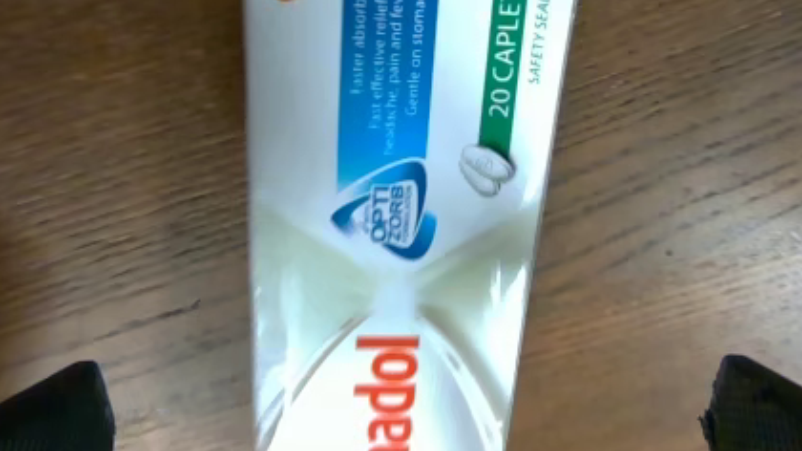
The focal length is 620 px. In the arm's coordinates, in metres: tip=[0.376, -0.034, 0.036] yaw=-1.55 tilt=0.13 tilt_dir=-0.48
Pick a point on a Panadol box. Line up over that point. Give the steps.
Panadol box: pixel (407, 27)
Where the gripper would land: (403, 326)
Error right in the image ≈ 0.001 m
Error up in the image ≈ 0.053 m
Image right, in the arm's axes = (cos(yaw), sin(yaw)) = (cos(-1.55), sin(-1.55)) = (0.021, -1.000)
Image up, in the arm's axes = (-sin(yaw), cos(yaw)) = (1.000, 0.021)
Move = error right * image right + error up * image up = 0.001 * (0.021, -1.000) + 0.053 * (1.000, 0.021) = (0.053, 0.000) m
Target = tip + move = (0.376, -0.034) + (0.053, 0.000) = (0.429, -0.034) m
Length of the move = sqrt(0.053^2 + 0.000^2) = 0.053 m
Lined up already (within 0.02 m)? 0.053 >= 0.02, so no
